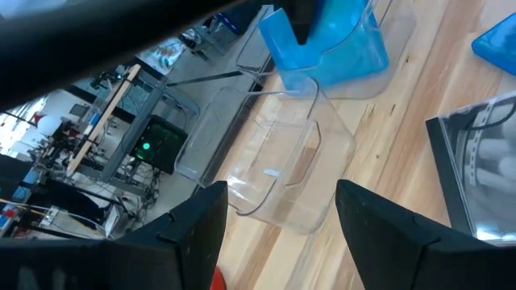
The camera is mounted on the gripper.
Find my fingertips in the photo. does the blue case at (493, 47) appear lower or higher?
higher
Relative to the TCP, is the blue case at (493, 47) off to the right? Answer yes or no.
yes
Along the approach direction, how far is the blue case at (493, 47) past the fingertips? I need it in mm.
about 193 mm
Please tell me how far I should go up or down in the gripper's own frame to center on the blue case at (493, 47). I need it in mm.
62 mm up
